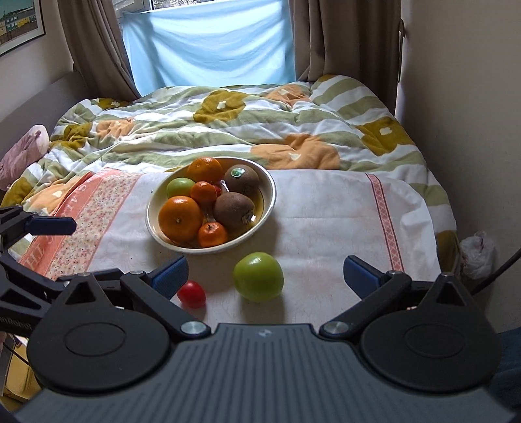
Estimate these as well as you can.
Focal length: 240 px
true width of the green apple seen at (x=257, y=275):
5 cm
measured depth of the green apple seen at (x=257, y=275):
24 cm
